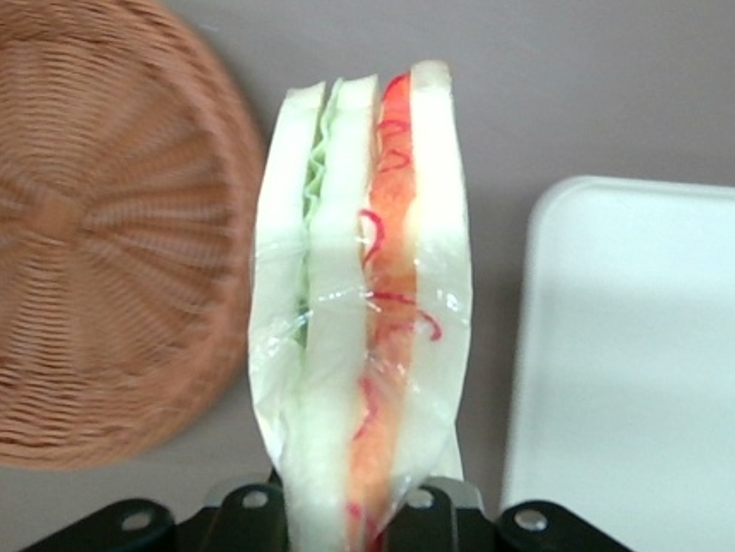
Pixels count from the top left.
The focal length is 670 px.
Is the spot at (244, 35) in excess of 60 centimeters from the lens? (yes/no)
No

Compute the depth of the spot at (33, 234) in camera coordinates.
43.2 centimeters

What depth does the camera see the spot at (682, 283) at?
39.2 centimeters

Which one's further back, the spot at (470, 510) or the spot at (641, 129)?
The spot at (641, 129)

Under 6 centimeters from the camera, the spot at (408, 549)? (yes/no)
No

